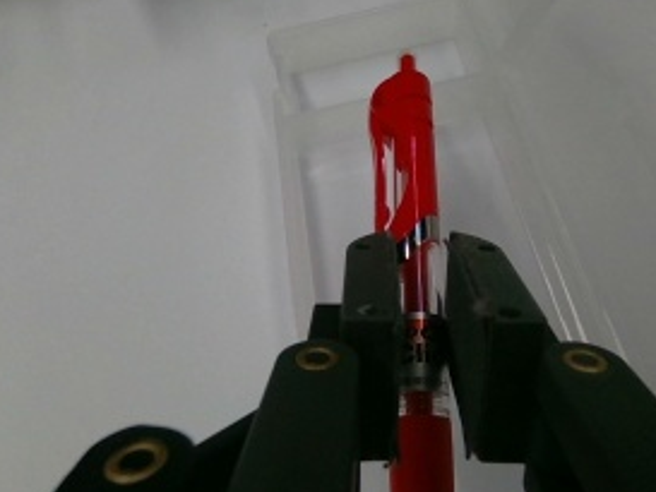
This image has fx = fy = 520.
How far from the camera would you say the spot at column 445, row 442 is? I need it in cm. It's roughly 8.4 cm from the lens.
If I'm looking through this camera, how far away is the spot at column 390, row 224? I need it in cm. I'd estimate 10.3 cm.
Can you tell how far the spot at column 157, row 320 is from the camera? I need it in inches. It's about 6.6 in away.
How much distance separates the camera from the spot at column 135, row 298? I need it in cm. Close to 17.2 cm.
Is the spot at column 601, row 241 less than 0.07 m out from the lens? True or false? False
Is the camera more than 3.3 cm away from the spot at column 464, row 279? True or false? True
